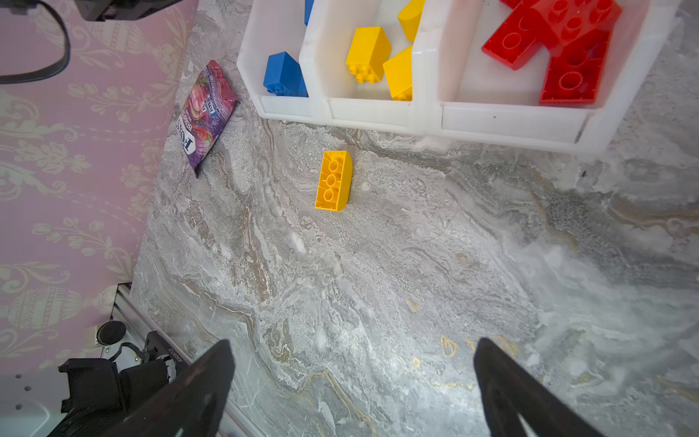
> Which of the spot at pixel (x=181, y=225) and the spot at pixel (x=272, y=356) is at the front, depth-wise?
The spot at pixel (x=272, y=356).
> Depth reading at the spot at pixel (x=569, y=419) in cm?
6.0 centimetres.
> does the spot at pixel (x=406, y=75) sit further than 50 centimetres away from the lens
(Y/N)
N.
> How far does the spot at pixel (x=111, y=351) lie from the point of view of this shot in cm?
51.6 centimetres.
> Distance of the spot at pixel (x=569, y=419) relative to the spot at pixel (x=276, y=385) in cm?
32.7 centimetres.
